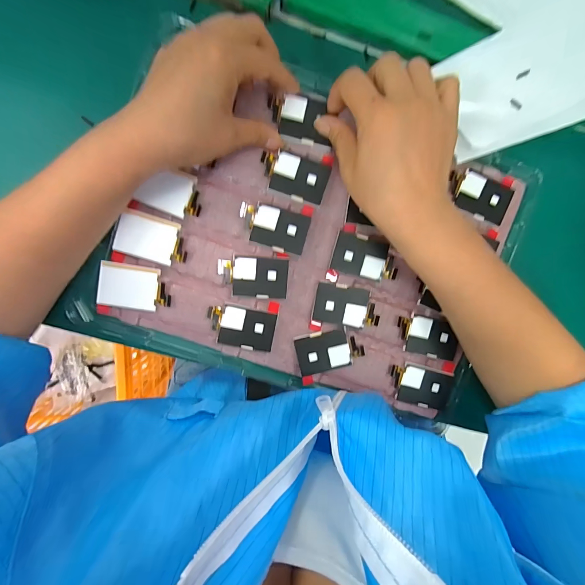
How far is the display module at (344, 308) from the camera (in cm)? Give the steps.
Edges: (314, 301), (368, 310)
Actual size ≈ 4.9 cm
Apparent size = sqrt((368 - 314)^2 + (310 - 301)^2) = 55 px
Focal length ≈ 320 px
Distance from the camera = focal length * actual size / apparent size = 320 * 4.9 / 55 = 28.5 cm
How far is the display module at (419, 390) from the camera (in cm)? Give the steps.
Edges: (391, 373), (453, 387)
Actual size ≈ 5.8 cm
Apparent size = sqrt((453 - 391)^2 + (387 - 373)^2) = 64 px
Distance from the camera = focal length * actual size / apparent size = 320 * 5.8 / 64 = 29.0 cm
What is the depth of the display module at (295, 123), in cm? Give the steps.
Edges: (268, 105), (326, 106)
Actual size ≈ 4.7 cm
Apparent size = sqrt((326 - 268)^2 + (106 - 105)^2) = 58 px
Distance from the camera = focal length * actual size / apparent size = 320 * 4.7 / 58 = 25.9 cm
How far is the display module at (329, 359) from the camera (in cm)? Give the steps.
Edges: (298, 364), (363, 347)
Actual size ≈ 6.0 cm
Apparent size = sqrt((363 - 298)^2 + (364 - 347)^2) = 67 px
Distance from the camera = focal length * actual size / apparent size = 320 * 6.0 / 67 = 28.7 cm
